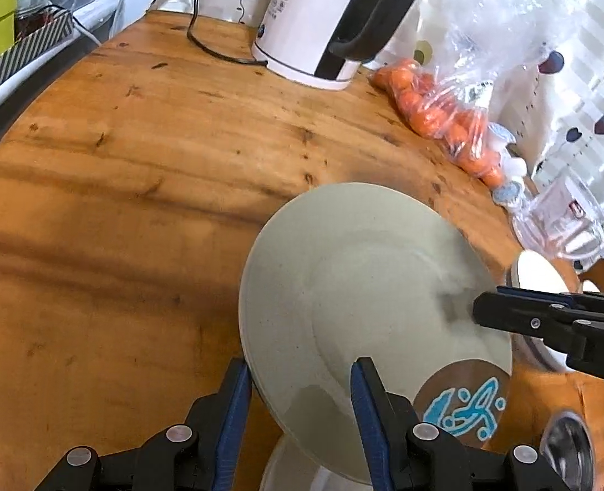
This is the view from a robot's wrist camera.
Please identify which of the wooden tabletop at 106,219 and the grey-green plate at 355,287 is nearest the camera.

The grey-green plate.

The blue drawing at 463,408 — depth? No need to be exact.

14 cm.

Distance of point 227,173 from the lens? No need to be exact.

25 cm.

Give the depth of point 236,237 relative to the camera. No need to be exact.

22 cm.

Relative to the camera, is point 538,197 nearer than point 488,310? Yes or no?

No.

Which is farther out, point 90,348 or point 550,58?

Point 550,58.

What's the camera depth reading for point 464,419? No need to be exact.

14 cm.

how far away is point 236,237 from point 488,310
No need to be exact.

16 cm.

